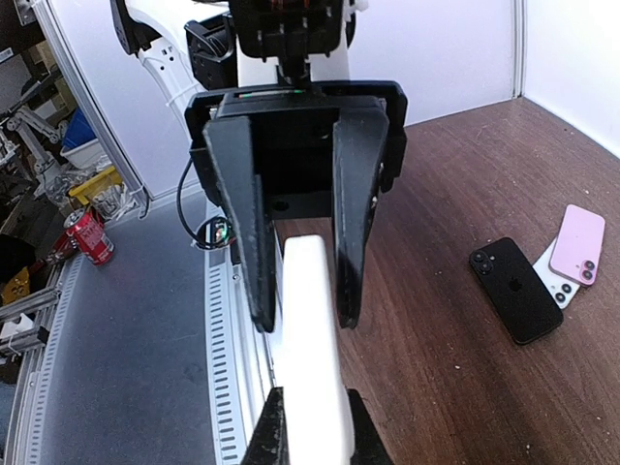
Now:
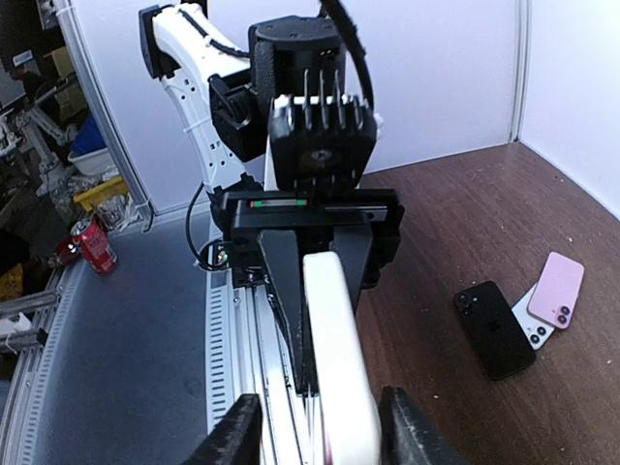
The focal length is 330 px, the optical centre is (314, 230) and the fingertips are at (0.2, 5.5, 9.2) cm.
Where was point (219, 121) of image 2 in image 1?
[199, 63]
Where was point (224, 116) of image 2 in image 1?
[204, 56]
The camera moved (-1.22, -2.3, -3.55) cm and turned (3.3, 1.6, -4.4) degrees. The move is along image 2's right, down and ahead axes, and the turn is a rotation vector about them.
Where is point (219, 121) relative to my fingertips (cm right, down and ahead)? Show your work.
In image 1: (199, 63)
Lens distortion: too large to triangulate
Depth ≈ 27.1 cm
Right of the camera ≈ -8.4 cm
Down from the camera ≈ -9.6 cm
Offset = (right, down, depth) - fingertips = (-8.4, -9.6, 27.1) - (0.2, 5.5, 9.2) = (-8.6, -15.1, 17.9) cm
Would closing now pinch that exact spot? no
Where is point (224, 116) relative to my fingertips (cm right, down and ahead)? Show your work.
In image 1: (204, 56)
Lens distortion: too large to triangulate
Depth ≈ 26.1 cm
Right of the camera ≈ -7.7 cm
Down from the camera ≈ -9.7 cm
Offset = (right, down, depth) - fingertips = (-7.7, -9.7, 26.1) - (0.2, 5.5, 9.2) = (-7.9, -15.2, 16.9) cm
Would closing now pinch that exact spot? no
